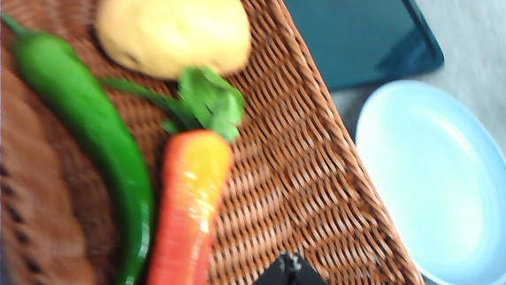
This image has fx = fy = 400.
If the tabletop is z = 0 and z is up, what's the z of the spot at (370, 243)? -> 4.9 cm
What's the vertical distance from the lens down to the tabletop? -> 24.9 cm
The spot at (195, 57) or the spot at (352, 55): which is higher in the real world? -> the spot at (195, 57)
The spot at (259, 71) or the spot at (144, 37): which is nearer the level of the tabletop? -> the spot at (259, 71)
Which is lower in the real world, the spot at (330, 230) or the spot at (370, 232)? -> the spot at (330, 230)
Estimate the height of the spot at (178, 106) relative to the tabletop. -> 4.0 cm
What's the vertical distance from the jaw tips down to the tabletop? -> 13.2 cm
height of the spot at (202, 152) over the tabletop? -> 5.1 cm
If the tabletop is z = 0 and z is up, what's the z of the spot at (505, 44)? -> 0.0 cm
